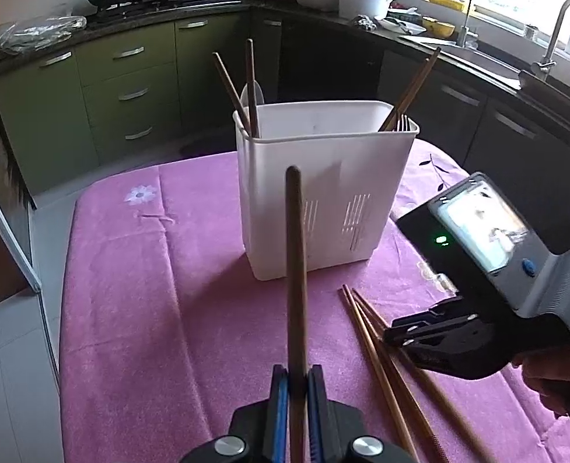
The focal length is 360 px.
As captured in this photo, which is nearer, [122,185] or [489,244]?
[489,244]

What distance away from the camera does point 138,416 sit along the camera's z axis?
0.24 metres

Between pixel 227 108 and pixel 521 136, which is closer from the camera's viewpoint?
pixel 521 136

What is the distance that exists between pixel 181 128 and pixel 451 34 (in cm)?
138.9

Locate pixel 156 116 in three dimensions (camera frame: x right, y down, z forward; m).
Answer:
(-0.652, -0.606, 1.693)

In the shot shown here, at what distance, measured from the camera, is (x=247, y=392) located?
264mm

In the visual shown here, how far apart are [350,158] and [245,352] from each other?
0.594ft

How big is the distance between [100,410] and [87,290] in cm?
13.6

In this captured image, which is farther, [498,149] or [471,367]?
[498,149]

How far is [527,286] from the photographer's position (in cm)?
16.1

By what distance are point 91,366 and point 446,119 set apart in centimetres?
106.4

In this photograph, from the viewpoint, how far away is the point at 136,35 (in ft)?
4.47

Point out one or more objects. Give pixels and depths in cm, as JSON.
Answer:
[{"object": "darker chopstick", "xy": [295, 286], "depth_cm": 11.2}, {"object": "white slotted holder", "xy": [328, 197], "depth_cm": 29.5}]

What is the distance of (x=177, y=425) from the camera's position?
0.784 feet

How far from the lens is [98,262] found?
0.36 m

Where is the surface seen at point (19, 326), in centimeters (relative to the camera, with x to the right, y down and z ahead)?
(-101.3, 31.2, 105.2)

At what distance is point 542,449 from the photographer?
219 mm

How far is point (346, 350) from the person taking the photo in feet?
0.97
